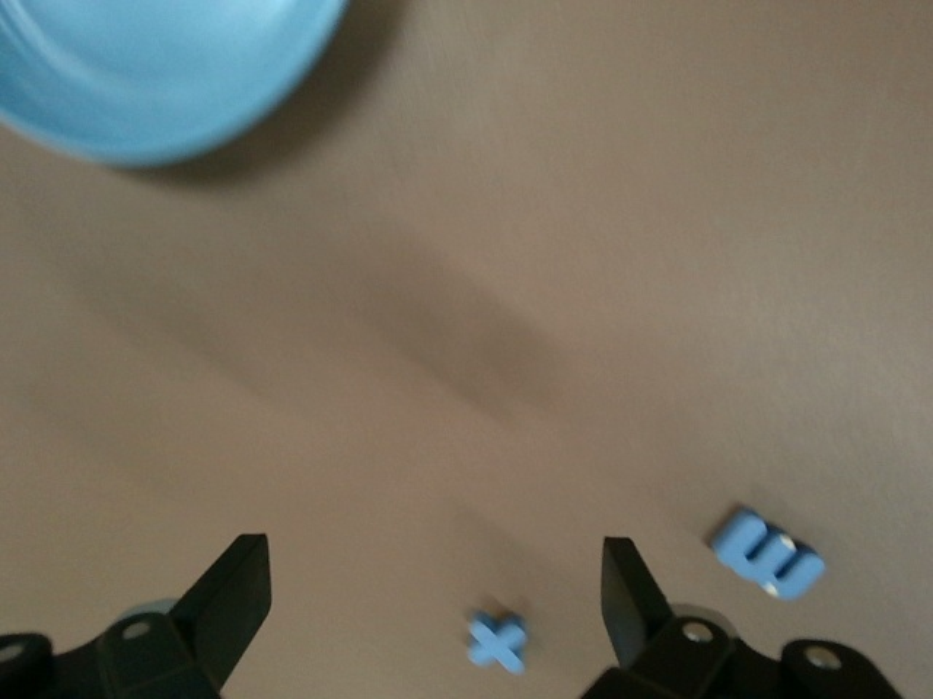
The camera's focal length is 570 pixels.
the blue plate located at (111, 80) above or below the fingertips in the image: above
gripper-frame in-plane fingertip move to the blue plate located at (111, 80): left by 130 mm / up by 164 mm
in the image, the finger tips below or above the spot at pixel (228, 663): above
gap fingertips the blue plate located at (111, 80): 220 mm
